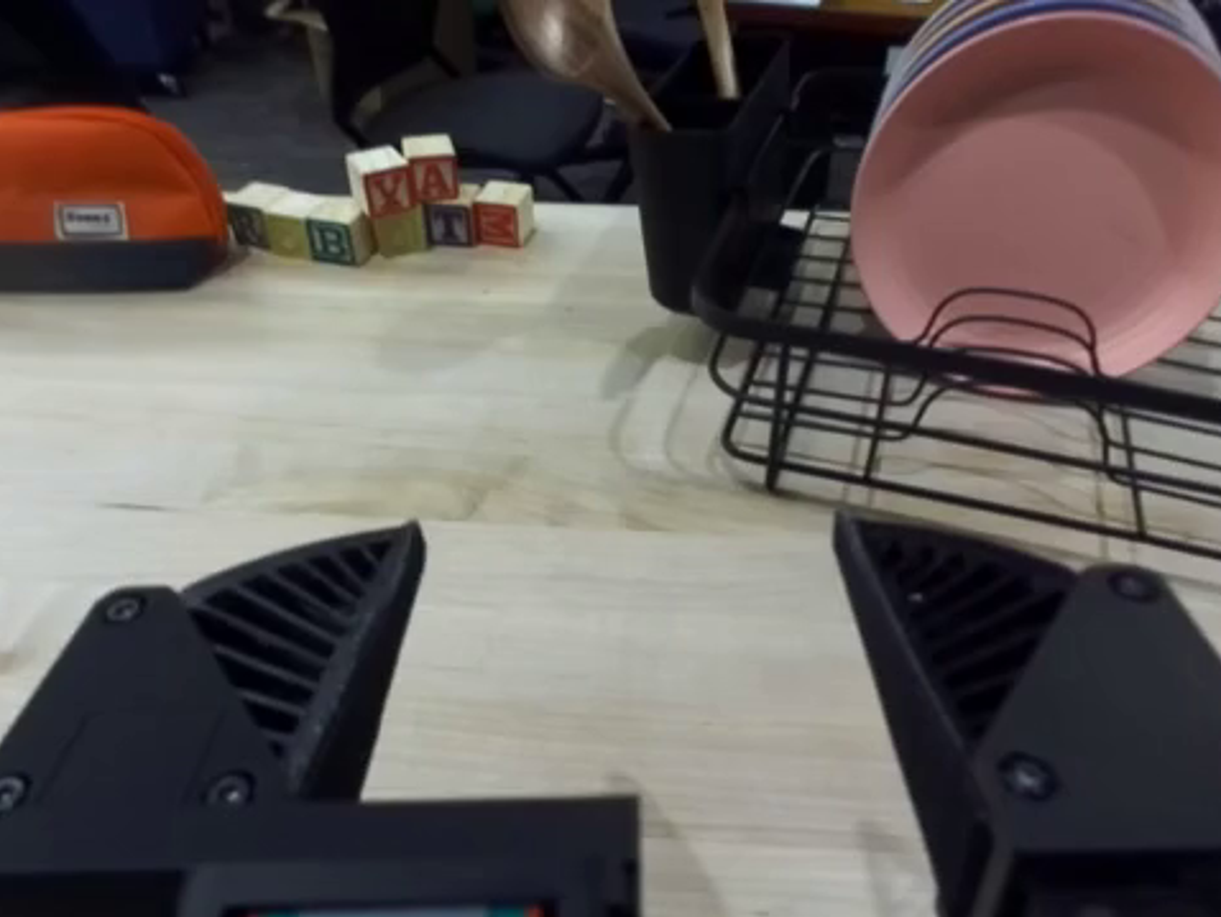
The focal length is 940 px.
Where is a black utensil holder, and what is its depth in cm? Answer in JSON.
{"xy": [693, 162], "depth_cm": 42.0}
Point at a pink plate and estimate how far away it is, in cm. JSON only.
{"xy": [1061, 174], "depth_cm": 44.2}
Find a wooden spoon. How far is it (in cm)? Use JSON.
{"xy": [581, 47], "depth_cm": 37.7}
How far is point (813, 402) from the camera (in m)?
0.472
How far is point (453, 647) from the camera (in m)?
0.356
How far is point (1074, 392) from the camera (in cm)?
32.4
